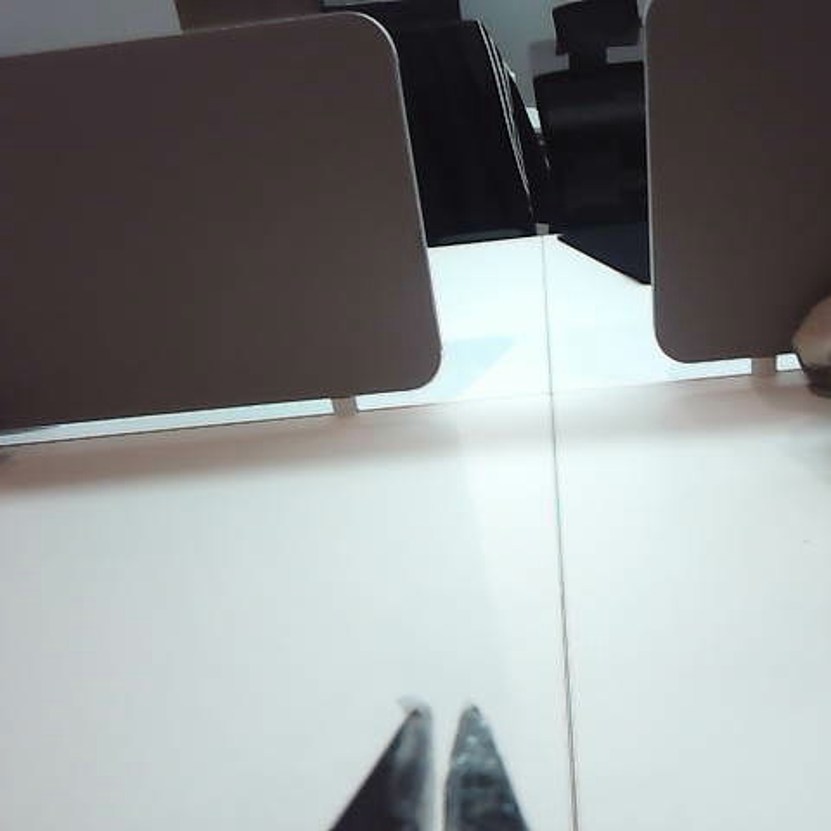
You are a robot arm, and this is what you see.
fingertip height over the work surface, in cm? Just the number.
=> 22.6
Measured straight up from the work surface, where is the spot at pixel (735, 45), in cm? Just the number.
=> 28.9
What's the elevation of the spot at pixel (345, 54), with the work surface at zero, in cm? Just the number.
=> 31.4
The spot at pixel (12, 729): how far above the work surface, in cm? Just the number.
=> 0.0
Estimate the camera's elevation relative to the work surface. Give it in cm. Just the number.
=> 29.7
